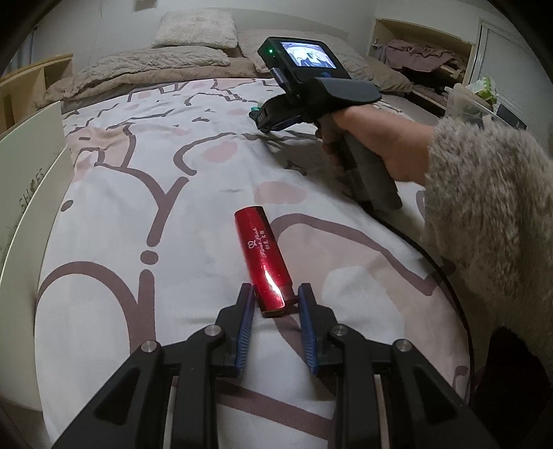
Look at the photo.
Can you estimate how far the bedsheet @ (142, 258) is from the red lighter @ (269, 275)?
Answer: 88 mm
Depth estimate for the red lighter, please.
Answer: 119 mm
Any idea how wide the red lighter is?
Answer: 21 mm
